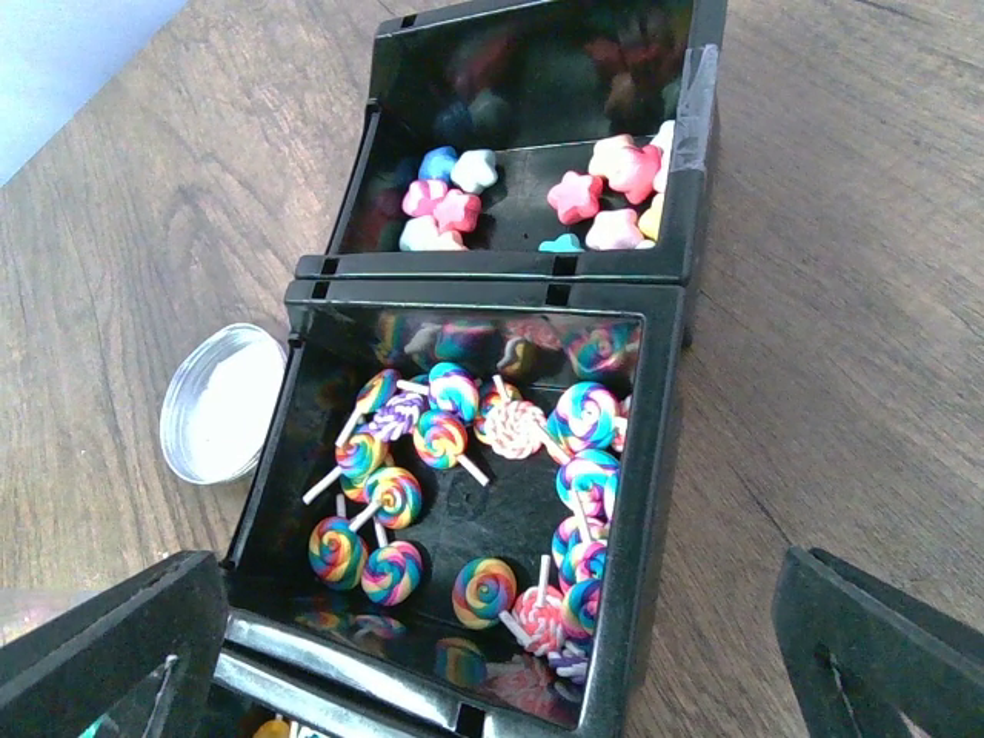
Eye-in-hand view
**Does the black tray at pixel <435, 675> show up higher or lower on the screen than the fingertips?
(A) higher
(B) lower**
B

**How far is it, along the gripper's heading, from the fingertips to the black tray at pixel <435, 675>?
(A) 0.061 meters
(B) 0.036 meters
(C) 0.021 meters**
B

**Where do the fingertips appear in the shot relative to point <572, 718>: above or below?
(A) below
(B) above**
B

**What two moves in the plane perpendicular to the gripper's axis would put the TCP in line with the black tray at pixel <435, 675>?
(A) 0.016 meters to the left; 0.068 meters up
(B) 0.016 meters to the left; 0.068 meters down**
B

